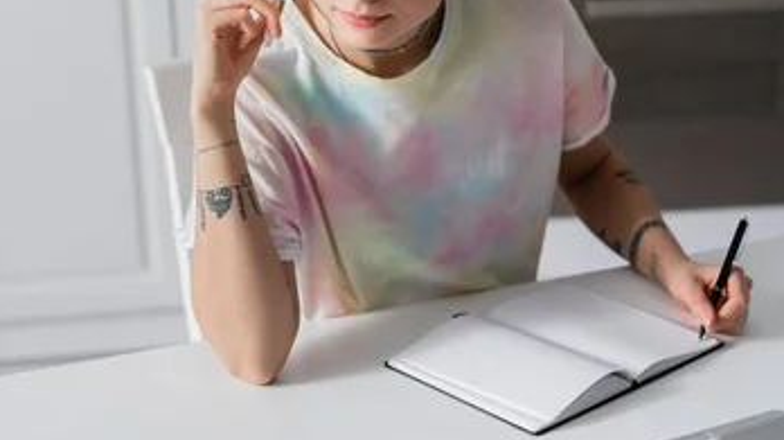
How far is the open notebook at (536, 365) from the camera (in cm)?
157.9
